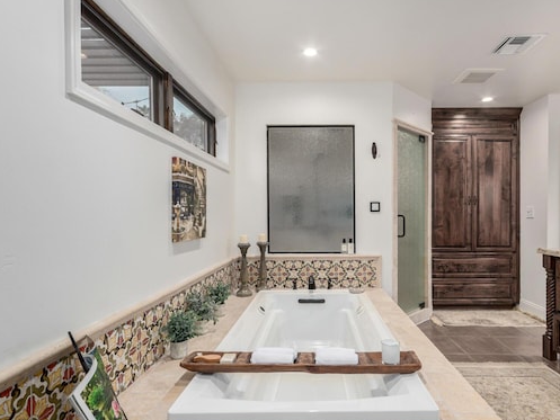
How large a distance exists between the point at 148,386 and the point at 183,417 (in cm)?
33

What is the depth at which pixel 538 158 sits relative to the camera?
373 centimetres

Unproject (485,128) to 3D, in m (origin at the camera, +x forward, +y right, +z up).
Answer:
(4.06, 2.54, 1.00)

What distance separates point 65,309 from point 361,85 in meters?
2.91

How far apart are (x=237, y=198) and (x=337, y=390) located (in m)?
1.92

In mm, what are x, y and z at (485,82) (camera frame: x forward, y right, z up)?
(3217, 2007, 1243)

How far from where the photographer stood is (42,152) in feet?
3.15

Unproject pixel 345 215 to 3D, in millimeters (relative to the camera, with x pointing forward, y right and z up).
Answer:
(3116, 609, -54)

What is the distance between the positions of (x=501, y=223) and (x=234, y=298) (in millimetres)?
3439

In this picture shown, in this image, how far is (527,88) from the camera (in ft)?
11.0

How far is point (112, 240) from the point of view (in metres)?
1.26

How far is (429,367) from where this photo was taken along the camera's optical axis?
135cm

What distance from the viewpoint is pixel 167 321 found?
165 cm

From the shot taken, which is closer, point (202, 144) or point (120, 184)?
point (120, 184)

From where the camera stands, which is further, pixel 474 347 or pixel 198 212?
pixel 474 347

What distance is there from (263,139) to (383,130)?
112cm

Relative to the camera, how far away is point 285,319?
2614 millimetres

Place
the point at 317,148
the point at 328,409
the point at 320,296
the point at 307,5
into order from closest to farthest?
the point at 328,409
the point at 307,5
the point at 320,296
the point at 317,148

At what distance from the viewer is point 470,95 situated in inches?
142

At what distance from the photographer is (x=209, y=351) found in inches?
58.8

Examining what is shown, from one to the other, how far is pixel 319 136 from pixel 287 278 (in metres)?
1.33

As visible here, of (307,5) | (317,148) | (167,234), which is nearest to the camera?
(167,234)

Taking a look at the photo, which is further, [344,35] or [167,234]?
[344,35]
